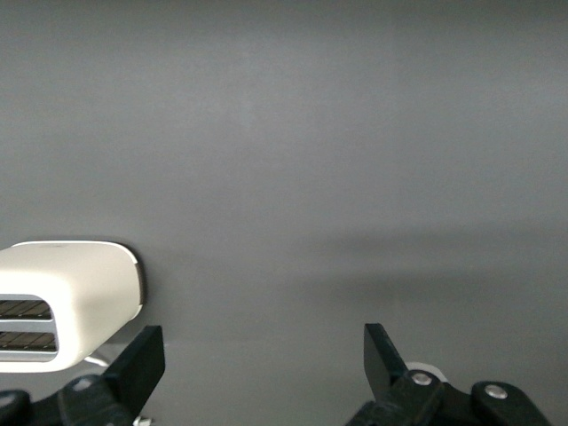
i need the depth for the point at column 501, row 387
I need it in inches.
Close to 3.8 in.
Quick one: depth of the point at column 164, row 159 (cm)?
It's about 52.0 cm away.
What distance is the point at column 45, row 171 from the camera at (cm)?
I'd estimate 54.0 cm.
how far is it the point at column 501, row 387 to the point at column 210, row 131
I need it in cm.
Just about 47.8 cm.
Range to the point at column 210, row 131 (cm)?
Roughly 50.7 cm from the viewpoint.
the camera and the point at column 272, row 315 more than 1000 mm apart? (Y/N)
N
